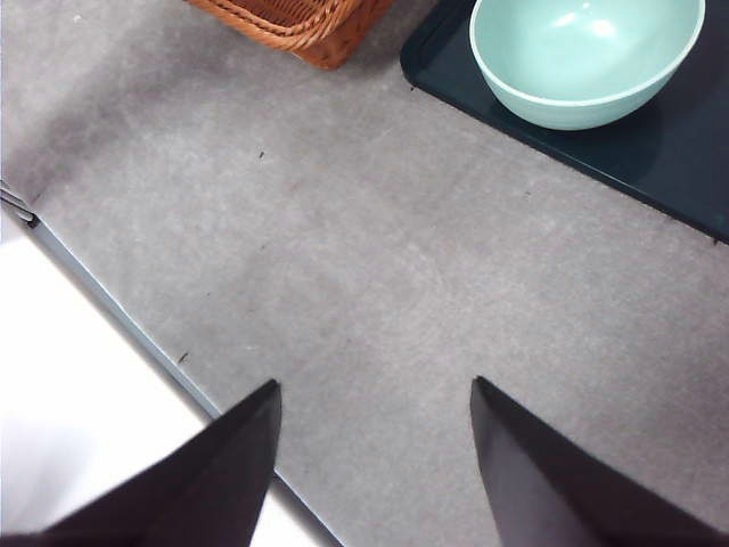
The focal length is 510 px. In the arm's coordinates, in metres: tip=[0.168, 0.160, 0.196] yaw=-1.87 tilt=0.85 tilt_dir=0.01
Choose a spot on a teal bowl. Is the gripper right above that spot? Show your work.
Teal bowl: pixel (567, 63)
Going straight down, the gripper lands at: (478, 457)
Gap right in the image ≈ 0.078 m
Gap up in the image ≈ 0.241 m
Image right, in the arm's axes = (cos(yaw), sin(yaw)) = (cos(-1.87), sin(-1.87)) = (-0.295, -0.956)
Image up, in the arm's axes = (-sin(yaw), cos(yaw)) = (0.956, -0.295)
Move = gap right × image right + gap up × image up = 0.078 × (-0.295, -0.956) + 0.241 × (0.956, -0.295) = (0.207, -0.146) m
New position = tip + move = (0.168, 0.160) + (0.207, -0.146) = (0.375, 0.014) m
Distance to move = √(0.207² + (-0.146)²) = 0.253 m
Lined up (within 0.02 m)? 0.253 ≥ 0.02, so no
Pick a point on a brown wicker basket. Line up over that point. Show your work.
Brown wicker basket: pixel (322, 31)
Going straight down, the gripper lands at: (478, 457)
Gap right in the image ≈ -0.070 m
Gap up in the image ≈ 0.254 m
Image right, in the arm's axes = (cos(yaw), sin(yaw)) = (cos(-1.87), sin(-1.87)) = (-0.295, -0.956)
Image up, in the arm's axes = (-sin(yaw), cos(yaw)) = (0.956, -0.295)
Move = gap right × image right + gap up × image up = -0.070 × (-0.295, -0.956) + 0.254 × (0.956, -0.295) = (0.263, -0.008) m
New position = tip + move = (0.168, 0.160) + (0.263, -0.008) = (0.431, 0.152) m
Distance to move = √(0.263² + (-0.008)²) = 0.263 m
Lined up before the move (within 0.02 m)? 0.263 ≥ 0.02, so no
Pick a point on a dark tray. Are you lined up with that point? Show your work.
Dark tray: pixel (664, 154)
Going straight down, the gripper lands at: (478, 457)
Gap right in the image ≈ 0.121 m
Gap up in the image ≈ 0.164 m
Image right, in the arm's axes = (cos(yaw), sin(yaw)) = (cos(-1.87), sin(-1.87)) = (-0.295, -0.956)
Image up, in the arm's axes = (-sin(yaw), cos(yaw)) = (0.956, -0.295)
Move = gap right × image right + gap up × image up = 0.121 × (-0.295, -0.956) + 0.164 × (0.956, -0.295) = (0.121, -0.164) m
New position = tip + move = (0.168, 0.160) + (0.121, -0.164) = (0.289, -0.004) m
Distance to move = √(0.121² + (-0.164)²) = 0.204 m
Lined up (within 0.02 m)? 0.204 ≥ 0.02, so no
